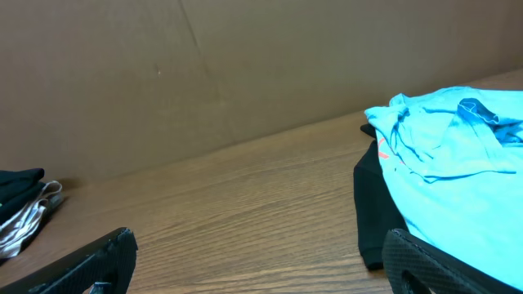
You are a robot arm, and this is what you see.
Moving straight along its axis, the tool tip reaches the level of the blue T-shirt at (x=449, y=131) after 0.29 metres.
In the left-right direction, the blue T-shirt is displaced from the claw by 0.27 metres right.
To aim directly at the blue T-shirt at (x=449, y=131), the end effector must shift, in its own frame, down.
